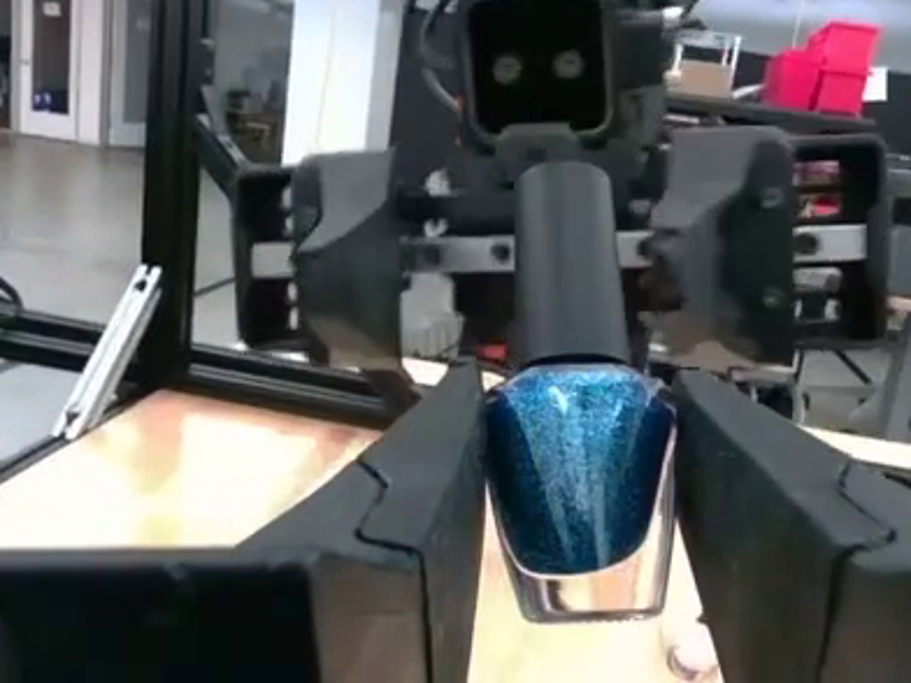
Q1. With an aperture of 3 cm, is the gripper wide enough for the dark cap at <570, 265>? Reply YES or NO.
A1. YES

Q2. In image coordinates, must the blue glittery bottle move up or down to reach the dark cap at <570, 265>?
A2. up

